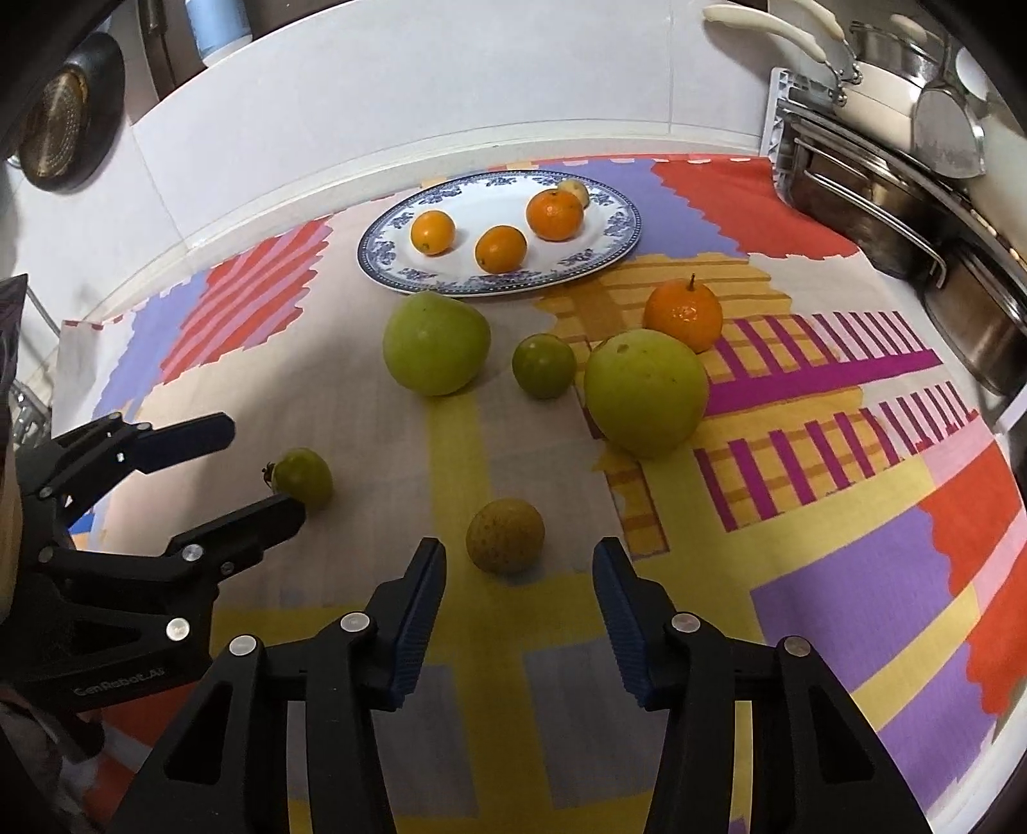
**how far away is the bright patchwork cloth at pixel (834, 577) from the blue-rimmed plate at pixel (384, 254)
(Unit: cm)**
33.8 centimeters or so.

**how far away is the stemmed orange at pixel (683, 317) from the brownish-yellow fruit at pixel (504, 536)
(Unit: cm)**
13.2 centimeters or so.

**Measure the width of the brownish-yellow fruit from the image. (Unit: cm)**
Just about 2.6 centimeters.

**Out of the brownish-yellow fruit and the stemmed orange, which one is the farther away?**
The stemmed orange is farther.

